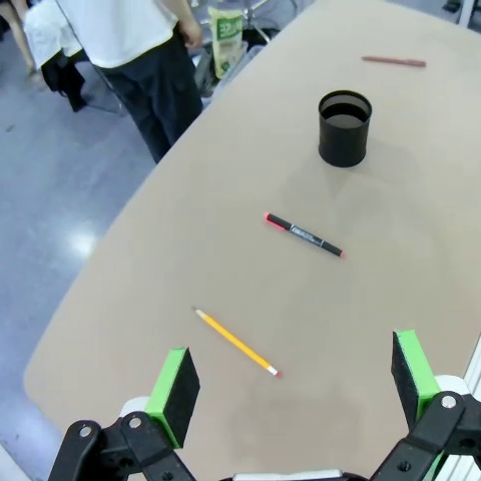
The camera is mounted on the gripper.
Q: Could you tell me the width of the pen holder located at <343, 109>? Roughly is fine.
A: 0.07 m
